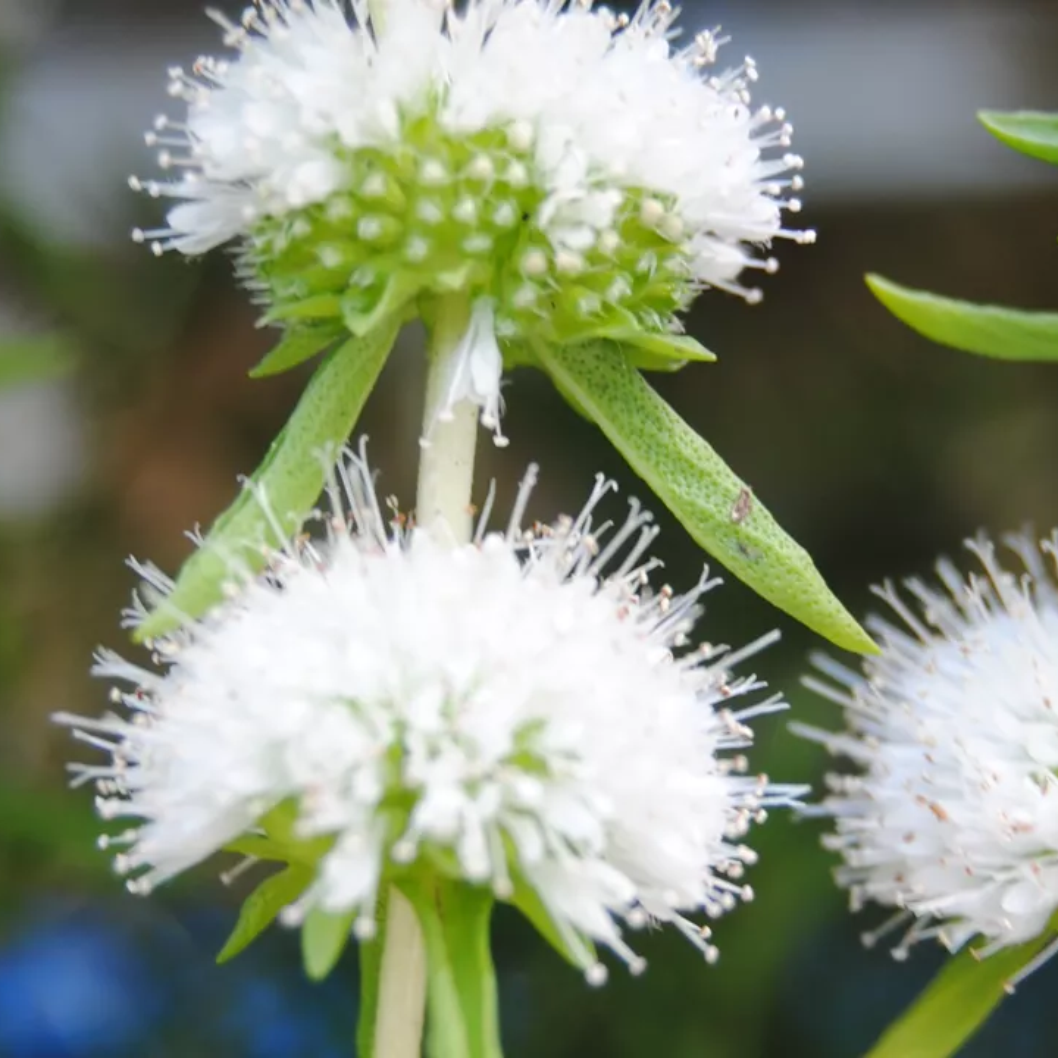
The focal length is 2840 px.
Input: Say the depth of the white flower head at 448,728. Answer in cm. Round it.
Output: 8
Input: What's the z-distance of the green calyx from the camera? Answer in cm. Round it.
Output: 9
Input: In this picture, how far from the camera is the lance-shaped green leaf at 700,487? Answer in cm. Round it.
Output: 9
